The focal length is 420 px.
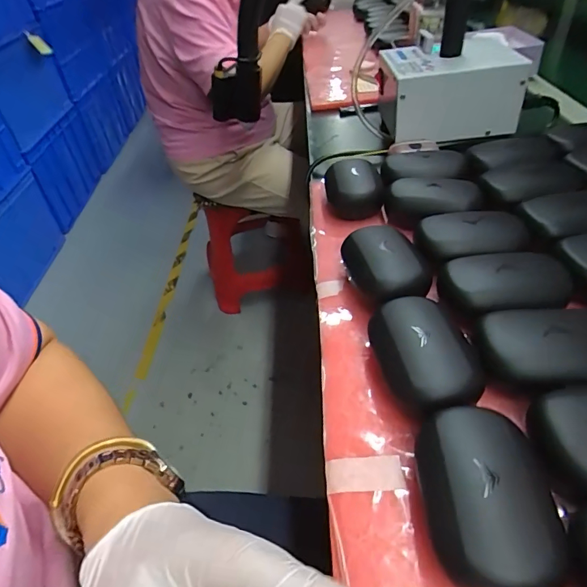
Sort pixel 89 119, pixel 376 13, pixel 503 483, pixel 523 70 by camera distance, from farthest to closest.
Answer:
pixel 89 119 → pixel 376 13 → pixel 523 70 → pixel 503 483

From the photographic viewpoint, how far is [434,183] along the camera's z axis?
0.395 metres

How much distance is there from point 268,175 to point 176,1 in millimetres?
400

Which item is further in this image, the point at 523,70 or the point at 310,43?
the point at 310,43

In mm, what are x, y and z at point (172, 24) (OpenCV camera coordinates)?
(-237, -528, 829)

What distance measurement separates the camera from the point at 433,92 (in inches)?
19.36

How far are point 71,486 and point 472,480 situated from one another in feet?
0.635

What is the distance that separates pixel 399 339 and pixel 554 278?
0.123m

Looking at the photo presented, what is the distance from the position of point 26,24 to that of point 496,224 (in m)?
2.043

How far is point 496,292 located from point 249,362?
987 millimetres

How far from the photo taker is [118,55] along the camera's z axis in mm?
2301

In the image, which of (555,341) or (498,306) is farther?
(498,306)

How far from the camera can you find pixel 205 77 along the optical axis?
83.1 cm

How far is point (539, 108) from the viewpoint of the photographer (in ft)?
1.672

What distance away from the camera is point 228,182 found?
1074 mm

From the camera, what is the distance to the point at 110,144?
7.286 ft

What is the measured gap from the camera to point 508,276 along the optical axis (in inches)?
11.56

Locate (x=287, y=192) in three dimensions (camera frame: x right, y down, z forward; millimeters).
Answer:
(-15, -248, 1040)

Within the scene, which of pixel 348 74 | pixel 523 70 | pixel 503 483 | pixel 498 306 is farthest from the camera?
pixel 348 74

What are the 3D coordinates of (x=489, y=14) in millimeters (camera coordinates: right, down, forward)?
(512, -730, 1105)

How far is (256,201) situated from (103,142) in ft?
4.906

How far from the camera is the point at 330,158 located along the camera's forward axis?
1.741 ft

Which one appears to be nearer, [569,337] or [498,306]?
[569,337]
